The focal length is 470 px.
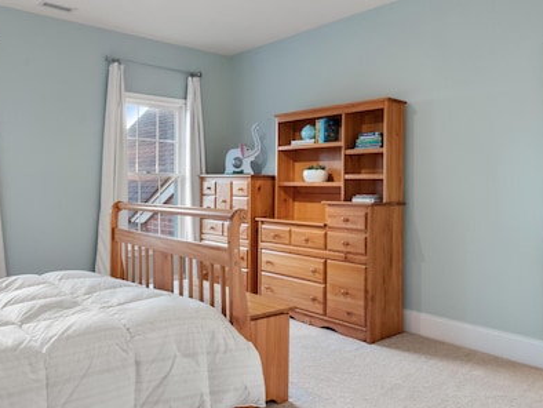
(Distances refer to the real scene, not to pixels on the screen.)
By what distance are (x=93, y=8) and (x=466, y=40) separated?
3.04 meters

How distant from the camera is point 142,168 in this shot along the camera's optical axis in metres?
4.92

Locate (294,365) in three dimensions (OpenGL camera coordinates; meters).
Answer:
(0.14, -1.06, -3.22)

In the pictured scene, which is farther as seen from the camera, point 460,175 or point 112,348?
point 460,175

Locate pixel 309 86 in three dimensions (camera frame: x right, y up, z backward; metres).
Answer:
(0.37, 1.19, -4.73)

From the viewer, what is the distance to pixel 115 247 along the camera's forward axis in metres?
3.03

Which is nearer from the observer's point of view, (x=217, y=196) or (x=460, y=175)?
(x=460, y=175)

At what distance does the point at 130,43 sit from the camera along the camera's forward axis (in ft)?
15.2

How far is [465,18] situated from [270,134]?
7.27 feet

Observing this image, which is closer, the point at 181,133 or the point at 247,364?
the point at 247,364

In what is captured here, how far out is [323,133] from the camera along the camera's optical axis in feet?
13.9

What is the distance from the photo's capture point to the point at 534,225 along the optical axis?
3.38m

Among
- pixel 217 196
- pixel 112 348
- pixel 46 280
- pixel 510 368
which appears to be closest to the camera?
pixel 112 348

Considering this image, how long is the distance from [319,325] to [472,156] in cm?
180

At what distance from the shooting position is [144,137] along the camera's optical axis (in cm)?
492

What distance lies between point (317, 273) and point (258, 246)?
84 centimetres

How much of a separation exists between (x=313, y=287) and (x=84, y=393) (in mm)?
2593

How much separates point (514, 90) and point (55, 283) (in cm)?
322

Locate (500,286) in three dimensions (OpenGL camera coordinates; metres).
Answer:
(1.59, -0.56, -3.54)

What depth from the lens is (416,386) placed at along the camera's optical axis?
2.97 meters

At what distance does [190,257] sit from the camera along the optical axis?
7.83 ft

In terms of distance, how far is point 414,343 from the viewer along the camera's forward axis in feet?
12.3

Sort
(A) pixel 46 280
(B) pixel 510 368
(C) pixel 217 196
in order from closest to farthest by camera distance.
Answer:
(A) pixel 46 280
(B) pixel 510 368
(C) pixel 217 196
